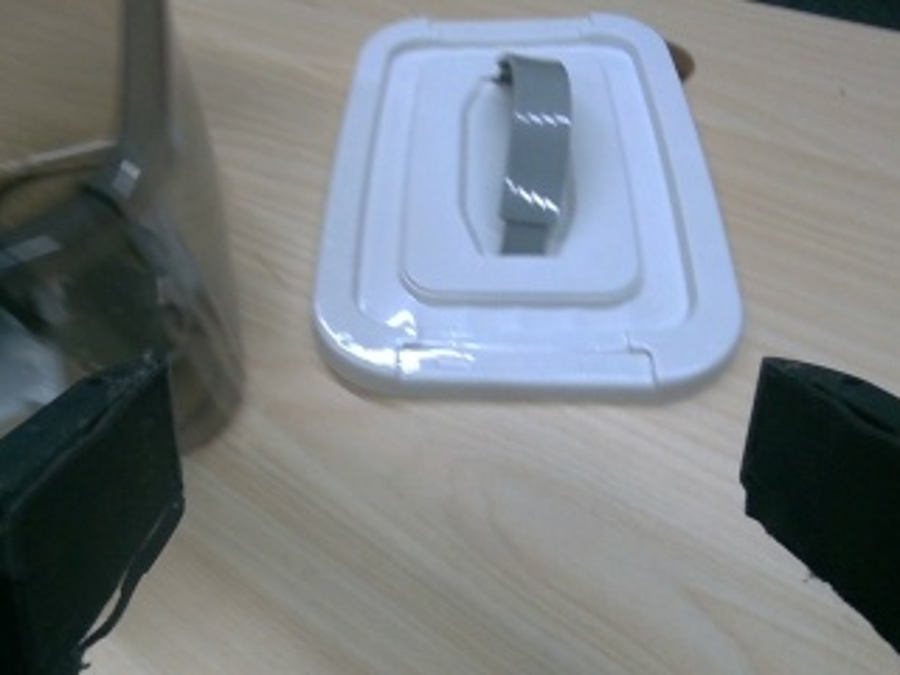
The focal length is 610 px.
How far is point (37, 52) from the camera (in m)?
0.39
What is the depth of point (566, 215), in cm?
26.6
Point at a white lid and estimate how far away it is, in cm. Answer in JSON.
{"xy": [603, 316], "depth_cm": 23.8}
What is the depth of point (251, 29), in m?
0.38
